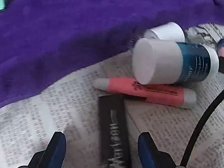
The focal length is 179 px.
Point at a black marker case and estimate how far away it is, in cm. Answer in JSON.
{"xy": [115, 150], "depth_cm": 11.4}
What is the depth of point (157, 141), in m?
0.129
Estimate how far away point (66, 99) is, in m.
0.144
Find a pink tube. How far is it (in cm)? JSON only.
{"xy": [148, 92], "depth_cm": 13.8}
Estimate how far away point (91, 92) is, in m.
0.148
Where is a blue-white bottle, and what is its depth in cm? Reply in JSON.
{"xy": [174, 63], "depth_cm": 11.8}
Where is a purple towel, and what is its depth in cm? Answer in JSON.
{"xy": [52, 29], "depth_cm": 17.5}
